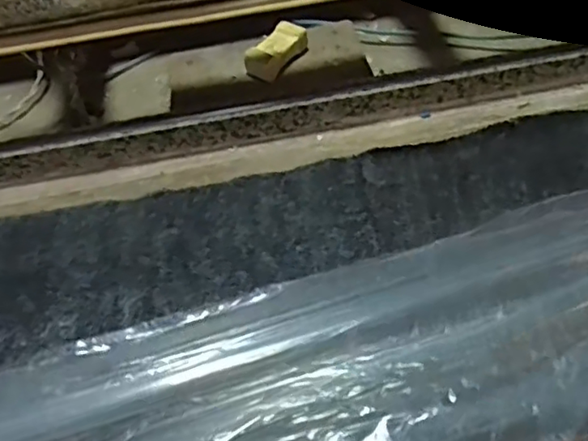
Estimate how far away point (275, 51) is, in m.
0.442
